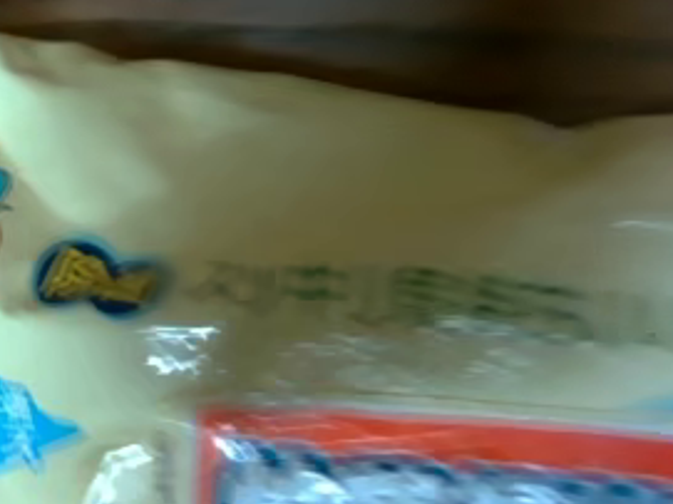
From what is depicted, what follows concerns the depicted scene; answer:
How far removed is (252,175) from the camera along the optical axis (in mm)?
111

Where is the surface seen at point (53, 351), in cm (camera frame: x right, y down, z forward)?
(-4.0, 1.4, 11.0)

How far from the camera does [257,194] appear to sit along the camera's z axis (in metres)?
0.11

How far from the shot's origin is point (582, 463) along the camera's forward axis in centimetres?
11.0

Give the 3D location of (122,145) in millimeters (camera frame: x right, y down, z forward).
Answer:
(-30, -15, 111)

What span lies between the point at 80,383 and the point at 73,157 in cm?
3.2

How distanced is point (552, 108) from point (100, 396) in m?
0.08

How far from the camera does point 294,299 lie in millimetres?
108

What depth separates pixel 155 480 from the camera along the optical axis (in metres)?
0.11

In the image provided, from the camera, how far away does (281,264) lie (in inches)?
4.27

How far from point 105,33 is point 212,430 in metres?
0.07

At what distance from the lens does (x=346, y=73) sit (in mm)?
124

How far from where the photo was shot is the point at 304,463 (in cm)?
11.0

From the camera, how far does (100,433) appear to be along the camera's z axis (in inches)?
4.40

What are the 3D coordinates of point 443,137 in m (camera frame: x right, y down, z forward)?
(0.014, -0.016, 0.115)
